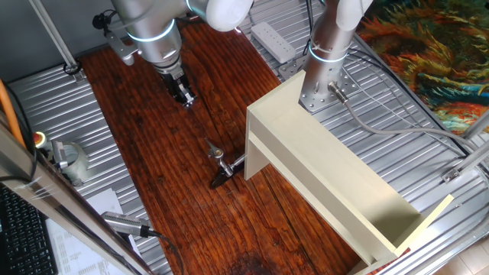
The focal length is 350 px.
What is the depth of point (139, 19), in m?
0.653
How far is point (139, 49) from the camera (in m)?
0.743
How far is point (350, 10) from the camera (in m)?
0.923
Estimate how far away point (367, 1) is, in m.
0.934
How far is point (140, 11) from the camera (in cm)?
63.9
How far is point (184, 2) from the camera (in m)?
0.661
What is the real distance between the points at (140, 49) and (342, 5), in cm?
52.5
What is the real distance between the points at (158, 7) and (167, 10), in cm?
3.8
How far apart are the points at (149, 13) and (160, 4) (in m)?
0.027
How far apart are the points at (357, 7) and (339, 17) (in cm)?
5.1
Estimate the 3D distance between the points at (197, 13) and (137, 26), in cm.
11.8
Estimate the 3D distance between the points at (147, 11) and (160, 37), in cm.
7.3
